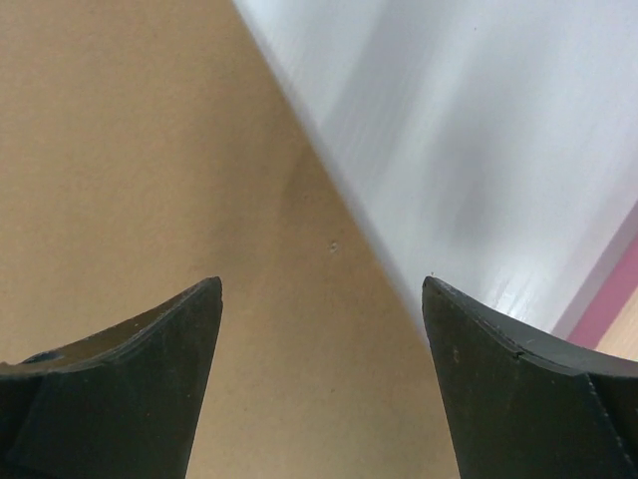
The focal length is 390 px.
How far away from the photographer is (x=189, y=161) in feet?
0.635

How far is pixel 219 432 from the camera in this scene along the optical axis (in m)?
0.198

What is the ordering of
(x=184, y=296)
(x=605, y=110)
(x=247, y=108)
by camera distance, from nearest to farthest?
(x=184, y=296) < (x=605, y=110) < (x=247, y=108)

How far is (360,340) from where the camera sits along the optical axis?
0.178 meters

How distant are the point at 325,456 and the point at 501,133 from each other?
0.548 ft

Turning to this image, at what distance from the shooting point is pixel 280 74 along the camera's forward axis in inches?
7.14

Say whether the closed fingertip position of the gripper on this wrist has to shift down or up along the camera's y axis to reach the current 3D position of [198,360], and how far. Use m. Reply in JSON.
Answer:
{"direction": "down", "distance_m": 0.023}

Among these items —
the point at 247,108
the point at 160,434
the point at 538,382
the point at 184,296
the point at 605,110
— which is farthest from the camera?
the point at 247,108

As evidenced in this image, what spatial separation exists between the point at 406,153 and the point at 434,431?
0.125 m

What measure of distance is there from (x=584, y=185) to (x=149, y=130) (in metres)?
0.200

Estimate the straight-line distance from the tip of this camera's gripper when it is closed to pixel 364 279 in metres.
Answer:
0.035

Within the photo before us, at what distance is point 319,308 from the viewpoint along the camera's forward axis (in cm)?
18.2

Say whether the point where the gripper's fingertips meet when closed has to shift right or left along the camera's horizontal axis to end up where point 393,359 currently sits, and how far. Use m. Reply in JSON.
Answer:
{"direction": "right", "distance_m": 0.036}

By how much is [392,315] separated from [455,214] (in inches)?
2.06

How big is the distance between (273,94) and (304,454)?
0.173 m

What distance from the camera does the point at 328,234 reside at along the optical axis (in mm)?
179

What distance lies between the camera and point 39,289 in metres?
0.220

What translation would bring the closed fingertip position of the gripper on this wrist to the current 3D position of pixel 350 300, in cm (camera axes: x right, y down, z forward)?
(1.7, 1.3, 2.9)

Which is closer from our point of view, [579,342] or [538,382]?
[538,382]

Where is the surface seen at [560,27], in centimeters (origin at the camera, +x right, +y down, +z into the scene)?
(9.8, -8.3, 15.4)

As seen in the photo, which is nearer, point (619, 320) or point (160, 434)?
point (160, 434)

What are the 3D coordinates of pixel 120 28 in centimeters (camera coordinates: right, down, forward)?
(-10.0, -10.5, 20.0)

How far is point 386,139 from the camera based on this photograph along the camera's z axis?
6.75 inches

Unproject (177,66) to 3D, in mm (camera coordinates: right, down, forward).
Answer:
(-68, -83, 193)

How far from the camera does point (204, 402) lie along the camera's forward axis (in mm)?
199

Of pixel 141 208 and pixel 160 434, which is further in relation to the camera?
pixel 141 208

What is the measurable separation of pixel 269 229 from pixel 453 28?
0.118m
